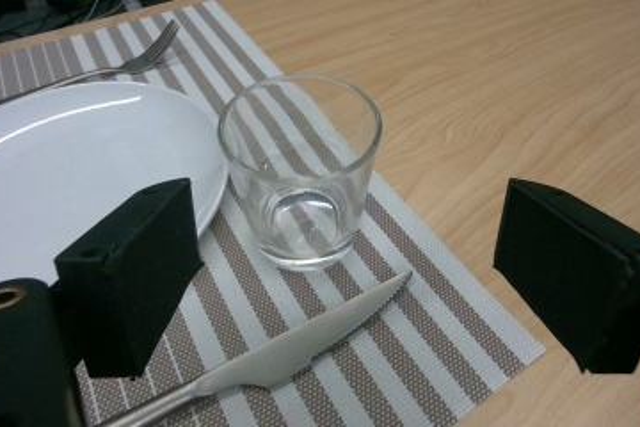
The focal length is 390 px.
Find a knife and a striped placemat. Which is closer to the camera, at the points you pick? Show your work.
Knife: at (304, 342), depth ≈ 19.3 cm
Striped placemat: at (411, 294), depth ≈ 21.6 cm
Depths: 19.3 < 21.6
Closer: knife
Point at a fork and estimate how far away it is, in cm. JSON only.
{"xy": [148, 57], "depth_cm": 34.5}
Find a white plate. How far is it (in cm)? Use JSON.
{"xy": [56, 168], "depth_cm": 27.0}
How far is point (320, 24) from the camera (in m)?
0.394
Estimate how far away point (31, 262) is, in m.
0.226
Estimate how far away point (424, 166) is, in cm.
27.6
